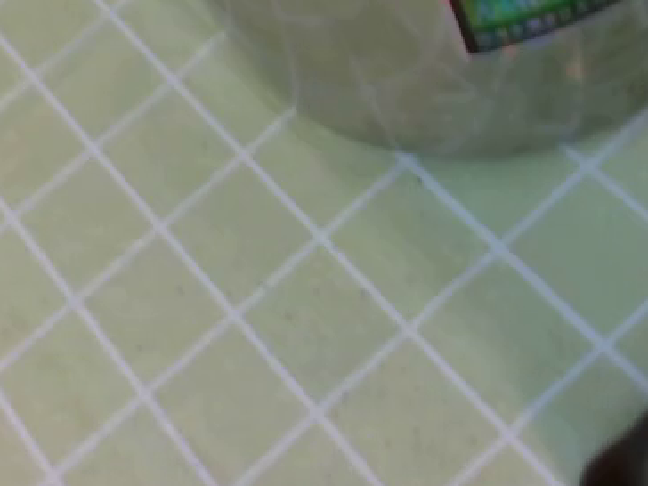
Measure how far the surface at (x=8, y=323) and the surface at (x=631, y=132) are from each other.
Answer: about 22.2 centimetres
Estimate how far from the lens the surface at (x=8, y=323) is.
Answer: about 38.5 centimetres
In terms of distance to the camera, which is greater: the surface at (x=615, y=333) or the surface at (x=105, y=266)?
Answer: the surface at (x=105, y=266)
